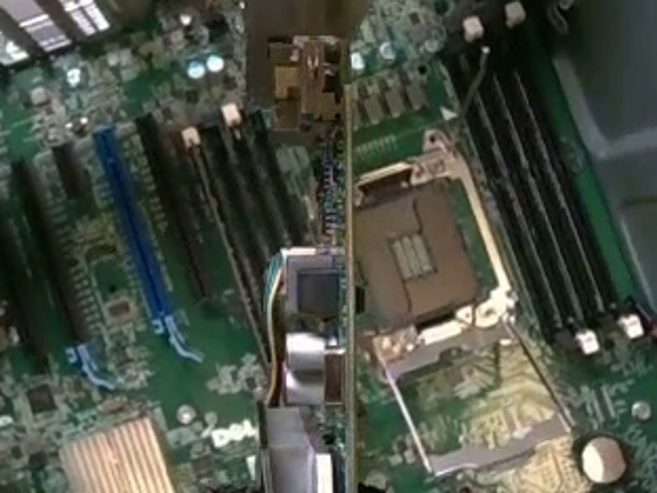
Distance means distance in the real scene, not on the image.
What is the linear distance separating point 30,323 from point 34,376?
24 mm

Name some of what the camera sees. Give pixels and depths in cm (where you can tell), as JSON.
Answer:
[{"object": "motherboard", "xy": [34, 407], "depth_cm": 37.2}, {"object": "gpu", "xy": [308, 300]}]

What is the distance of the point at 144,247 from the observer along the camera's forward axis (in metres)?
0.367

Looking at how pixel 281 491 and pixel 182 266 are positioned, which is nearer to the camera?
pixel 281 491

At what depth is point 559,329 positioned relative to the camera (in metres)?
0.386

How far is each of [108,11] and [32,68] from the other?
0.057 meters

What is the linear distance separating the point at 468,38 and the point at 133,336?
203mm

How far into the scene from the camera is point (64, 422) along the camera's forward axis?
0.373m

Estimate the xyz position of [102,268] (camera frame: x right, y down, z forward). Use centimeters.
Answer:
(-10.5, 1.0, 37.7)

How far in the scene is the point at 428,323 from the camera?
1.270 feet

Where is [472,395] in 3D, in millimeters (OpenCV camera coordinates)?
(64, 67, 388)

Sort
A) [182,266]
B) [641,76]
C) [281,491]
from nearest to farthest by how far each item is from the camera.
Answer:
[281,491]
[641,76]
[182,266]

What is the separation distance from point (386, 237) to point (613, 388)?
12.3 cm

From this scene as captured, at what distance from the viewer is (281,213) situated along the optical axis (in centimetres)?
38.0

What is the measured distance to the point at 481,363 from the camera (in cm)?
38.9

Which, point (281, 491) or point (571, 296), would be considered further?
point (571, 296)

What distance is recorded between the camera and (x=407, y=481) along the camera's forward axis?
0.385 m

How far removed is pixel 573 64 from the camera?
1.254 feet
